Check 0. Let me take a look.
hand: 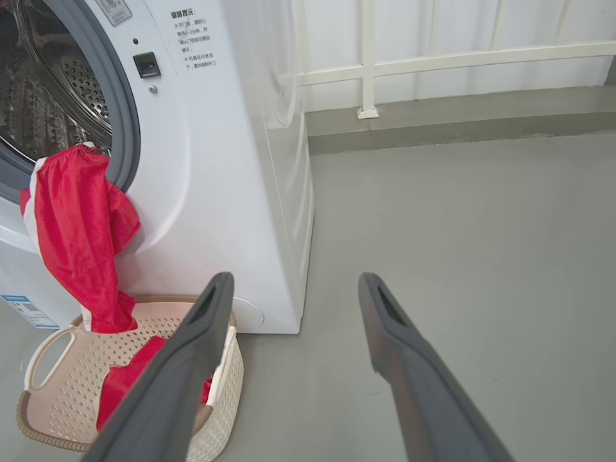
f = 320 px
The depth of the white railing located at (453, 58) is 102.7 cm.
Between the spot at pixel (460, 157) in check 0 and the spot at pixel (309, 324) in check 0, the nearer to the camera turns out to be the spot at pixel (309, 324) in check 0.
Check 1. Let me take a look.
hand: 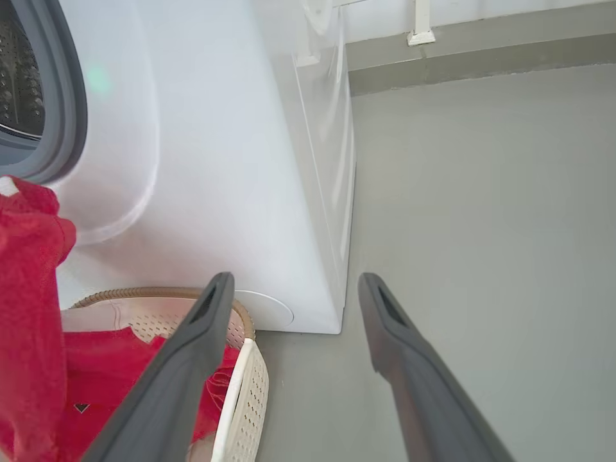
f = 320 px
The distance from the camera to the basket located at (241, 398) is 27.6 cm.
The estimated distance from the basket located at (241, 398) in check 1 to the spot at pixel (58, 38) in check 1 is 30.7 cm.
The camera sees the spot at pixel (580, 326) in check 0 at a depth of 51.7 cm.
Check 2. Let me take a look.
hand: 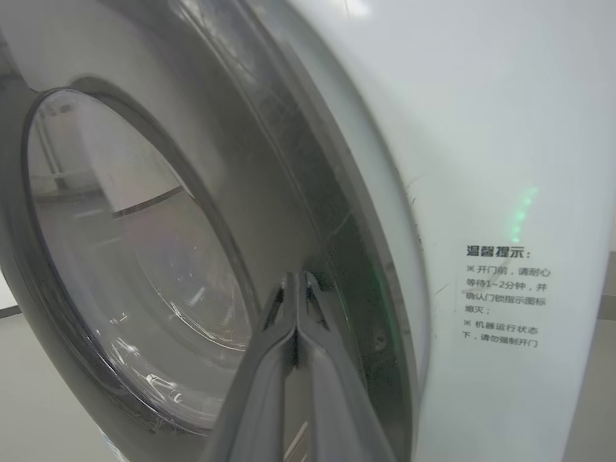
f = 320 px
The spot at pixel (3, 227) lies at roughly 28.7 cm from the camera.
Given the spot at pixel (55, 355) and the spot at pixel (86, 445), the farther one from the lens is the spot at pixel (86, 445).
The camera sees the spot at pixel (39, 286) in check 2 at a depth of 31.2 cm.
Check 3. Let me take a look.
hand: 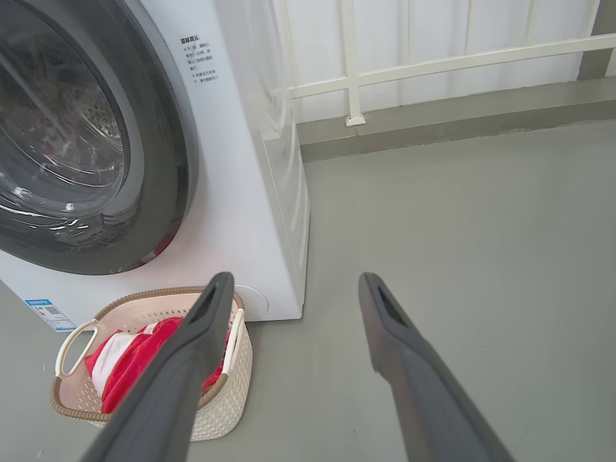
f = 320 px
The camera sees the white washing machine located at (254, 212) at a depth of 45.5 cm.
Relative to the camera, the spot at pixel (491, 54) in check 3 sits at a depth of 109.6 cm.
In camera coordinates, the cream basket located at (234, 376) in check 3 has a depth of 43.6 cm.
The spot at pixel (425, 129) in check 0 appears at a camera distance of 104.6 cm.
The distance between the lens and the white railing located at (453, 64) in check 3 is 111.0 cm.
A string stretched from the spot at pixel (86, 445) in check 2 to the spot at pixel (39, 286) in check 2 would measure 57.0 cm.
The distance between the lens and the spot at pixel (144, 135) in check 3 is 34.1 cm.
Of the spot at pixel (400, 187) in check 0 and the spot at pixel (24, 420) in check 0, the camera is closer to the spot at pixel (24, 420) in check 0.
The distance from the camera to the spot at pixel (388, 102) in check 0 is 122.4 cm.
